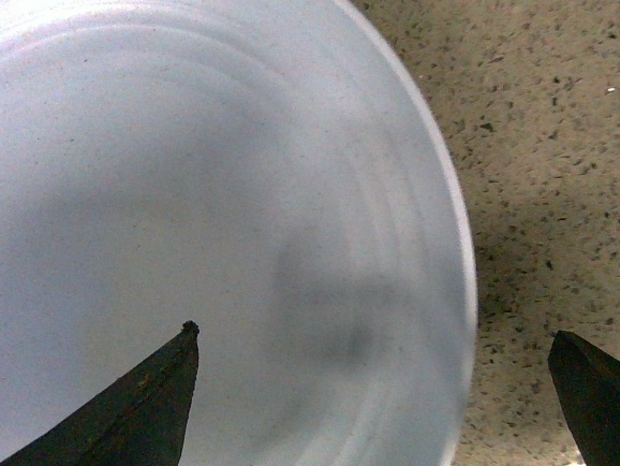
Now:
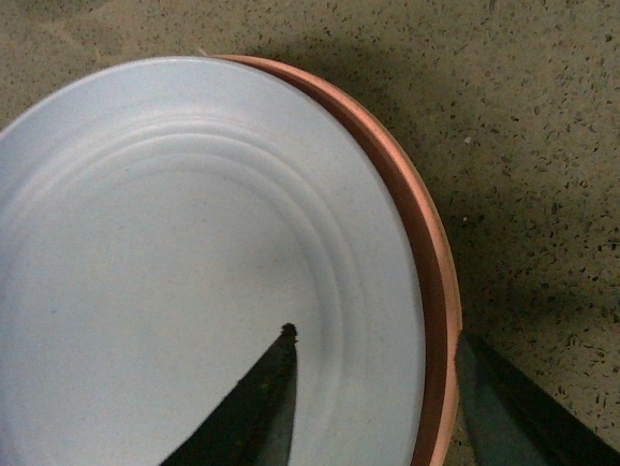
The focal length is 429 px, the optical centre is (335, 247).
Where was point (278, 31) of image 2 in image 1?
out of view
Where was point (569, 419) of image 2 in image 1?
on the gripper
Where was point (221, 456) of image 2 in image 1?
on the gripper
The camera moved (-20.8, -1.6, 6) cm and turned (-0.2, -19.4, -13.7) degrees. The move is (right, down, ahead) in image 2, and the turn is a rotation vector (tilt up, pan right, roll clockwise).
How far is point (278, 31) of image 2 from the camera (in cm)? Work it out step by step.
Same point in image 1: out of view, so can't triangulate
Estimated depth ≈ 20.3 cm
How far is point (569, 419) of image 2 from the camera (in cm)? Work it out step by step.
Same point in image 1: it moves with the camera, so can't triangulate
Estimated depth ≈ 7.1 cm
